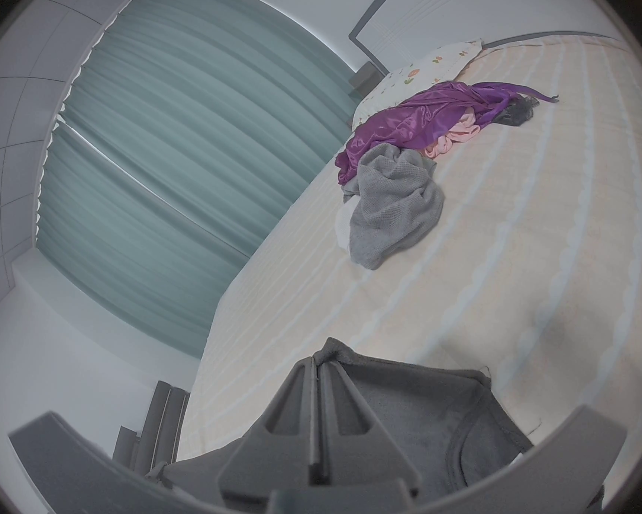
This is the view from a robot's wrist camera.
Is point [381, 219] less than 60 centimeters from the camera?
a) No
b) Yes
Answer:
b)
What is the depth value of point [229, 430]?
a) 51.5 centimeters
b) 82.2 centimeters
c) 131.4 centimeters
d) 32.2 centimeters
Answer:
d)
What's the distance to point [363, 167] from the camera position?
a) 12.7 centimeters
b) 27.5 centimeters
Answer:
b)
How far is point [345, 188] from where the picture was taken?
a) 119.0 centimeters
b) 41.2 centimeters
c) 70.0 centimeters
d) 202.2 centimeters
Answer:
b)
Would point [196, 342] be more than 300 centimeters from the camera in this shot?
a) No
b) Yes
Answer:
a)
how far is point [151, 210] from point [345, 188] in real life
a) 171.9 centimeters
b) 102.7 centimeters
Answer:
a)
